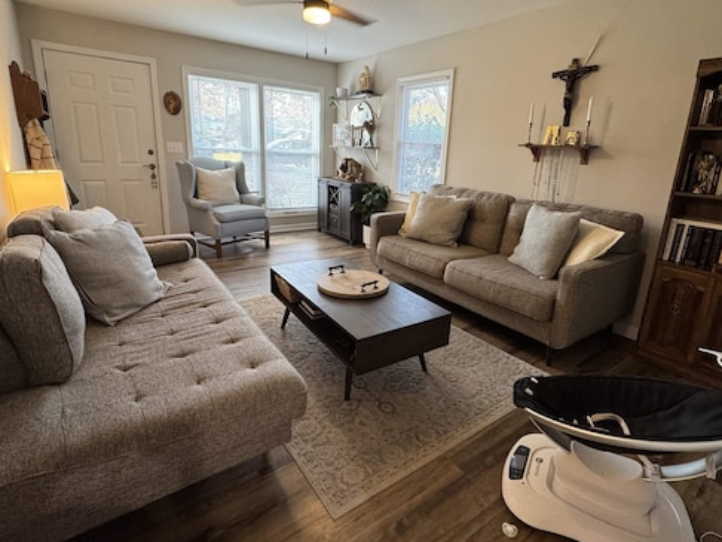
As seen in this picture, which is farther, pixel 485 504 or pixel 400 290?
pixel 400 290

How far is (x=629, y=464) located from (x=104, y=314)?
2.13m

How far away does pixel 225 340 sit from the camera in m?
1.64

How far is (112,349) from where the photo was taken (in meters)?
1.56

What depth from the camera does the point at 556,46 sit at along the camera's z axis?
2.77 metres

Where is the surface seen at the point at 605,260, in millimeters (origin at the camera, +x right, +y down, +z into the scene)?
(1528, -72, 2303)

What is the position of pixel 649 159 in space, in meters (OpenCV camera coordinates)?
(1.94, -0.75, 2.40)

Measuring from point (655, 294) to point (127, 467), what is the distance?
107 inches

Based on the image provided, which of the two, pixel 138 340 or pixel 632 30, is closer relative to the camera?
pixel 138 340

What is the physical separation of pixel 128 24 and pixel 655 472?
17.4ft

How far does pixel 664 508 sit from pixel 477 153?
9.69 feet

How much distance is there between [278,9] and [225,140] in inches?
79.9

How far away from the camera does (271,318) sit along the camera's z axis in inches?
111

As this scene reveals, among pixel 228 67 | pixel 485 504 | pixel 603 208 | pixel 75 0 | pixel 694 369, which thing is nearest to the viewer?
pixel 485 504

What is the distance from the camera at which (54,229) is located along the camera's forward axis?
185cm

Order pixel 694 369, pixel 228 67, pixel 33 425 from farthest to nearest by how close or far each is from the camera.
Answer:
pixel 228 67 > pixel 694 369 > pixel 33 425

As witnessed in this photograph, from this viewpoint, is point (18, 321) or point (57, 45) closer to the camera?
point (18, 321)

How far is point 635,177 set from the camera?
250cm

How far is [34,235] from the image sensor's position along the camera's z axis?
1.75m

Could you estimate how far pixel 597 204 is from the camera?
2743mm

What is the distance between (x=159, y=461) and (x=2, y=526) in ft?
1.10

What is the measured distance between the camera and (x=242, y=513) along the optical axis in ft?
4.70

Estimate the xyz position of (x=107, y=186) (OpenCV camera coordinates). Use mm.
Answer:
(-2703, -931, 4224)
